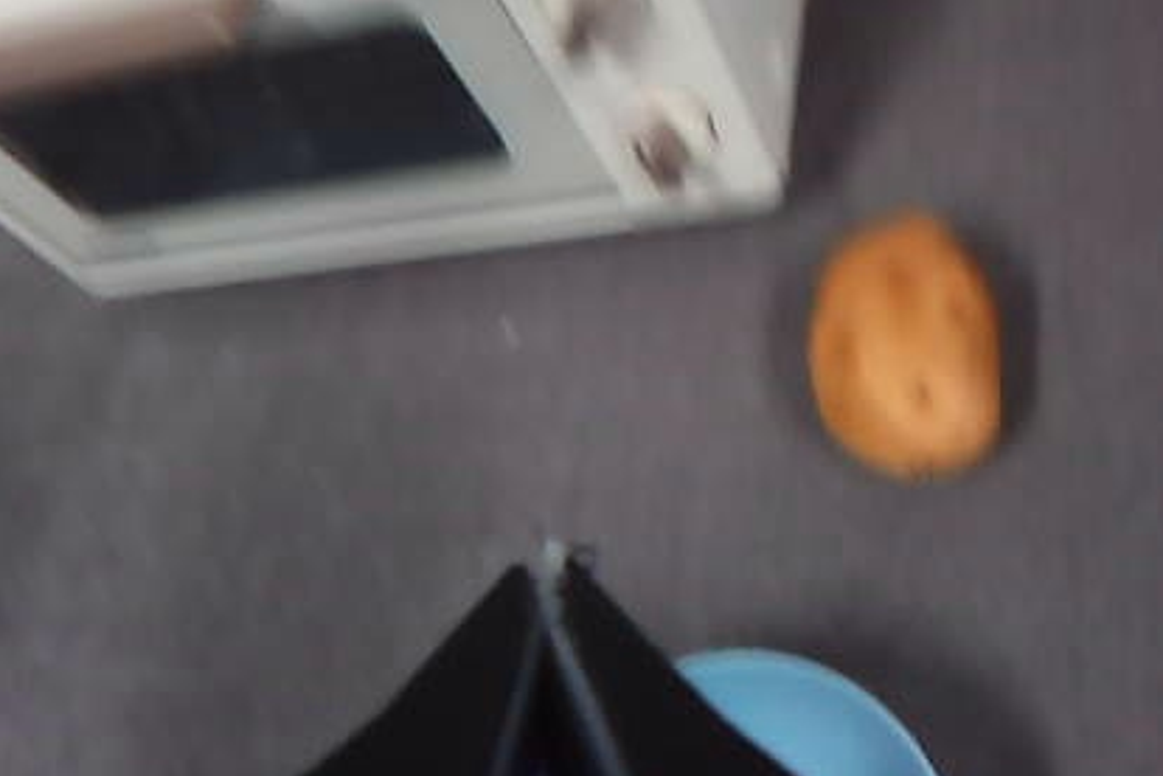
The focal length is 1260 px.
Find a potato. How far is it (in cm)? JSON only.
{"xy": [905, 341], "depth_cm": 40.8}
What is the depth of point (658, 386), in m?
0.504
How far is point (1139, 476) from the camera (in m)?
0.411
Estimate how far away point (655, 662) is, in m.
0.106
